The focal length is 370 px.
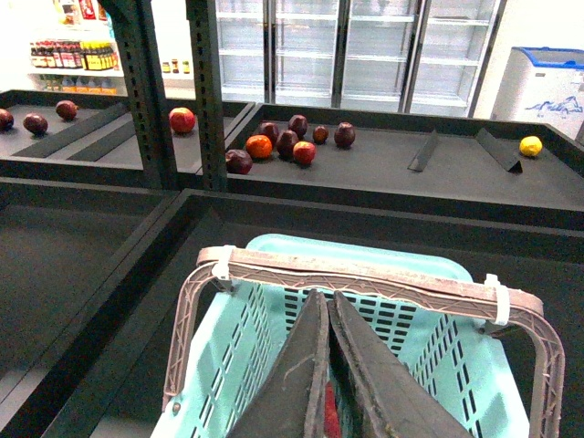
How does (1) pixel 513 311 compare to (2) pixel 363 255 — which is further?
(2) pixel 363 255

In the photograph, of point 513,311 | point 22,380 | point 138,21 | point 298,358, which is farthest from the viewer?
point 138,21

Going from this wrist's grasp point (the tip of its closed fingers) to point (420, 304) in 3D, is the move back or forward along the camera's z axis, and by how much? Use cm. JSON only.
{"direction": "forward", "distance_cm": 16.6}

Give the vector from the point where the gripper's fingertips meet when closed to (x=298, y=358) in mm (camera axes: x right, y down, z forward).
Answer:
(-7, 5, -31)

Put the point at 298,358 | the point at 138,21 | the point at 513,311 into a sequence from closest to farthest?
the point at 298,358
the point at 513,311
the point at 138,21

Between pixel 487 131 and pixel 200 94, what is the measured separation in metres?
1.244

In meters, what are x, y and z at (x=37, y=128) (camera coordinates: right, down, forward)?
(-0.964, -0.360, 1.369)

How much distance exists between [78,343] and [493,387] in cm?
52.1

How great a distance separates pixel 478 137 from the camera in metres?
1.498

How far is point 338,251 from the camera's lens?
49.1cm

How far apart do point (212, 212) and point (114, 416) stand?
487mm

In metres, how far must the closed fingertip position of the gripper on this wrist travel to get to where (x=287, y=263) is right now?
0.186

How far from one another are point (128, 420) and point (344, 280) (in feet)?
1.272

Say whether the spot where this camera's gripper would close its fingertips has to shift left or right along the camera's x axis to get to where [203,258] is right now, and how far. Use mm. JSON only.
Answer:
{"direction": "left", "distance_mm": 83}

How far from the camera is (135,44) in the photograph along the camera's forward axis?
730mm

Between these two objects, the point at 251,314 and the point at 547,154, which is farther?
the point at 547,154

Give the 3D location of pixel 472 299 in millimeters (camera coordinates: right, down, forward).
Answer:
(130, 55, 261)

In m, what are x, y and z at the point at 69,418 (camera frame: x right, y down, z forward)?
(-0.286, 0.252, 0.465)

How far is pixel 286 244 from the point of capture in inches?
19.65

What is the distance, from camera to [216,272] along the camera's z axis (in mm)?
284

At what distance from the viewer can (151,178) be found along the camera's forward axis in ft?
2.942

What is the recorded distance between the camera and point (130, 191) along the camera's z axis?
2.950ft

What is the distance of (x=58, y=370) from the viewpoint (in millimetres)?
478

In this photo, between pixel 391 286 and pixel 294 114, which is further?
pixel 294 114

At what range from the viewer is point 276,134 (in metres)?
1.334

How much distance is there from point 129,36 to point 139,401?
670 mm

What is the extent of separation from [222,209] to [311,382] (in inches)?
32.56
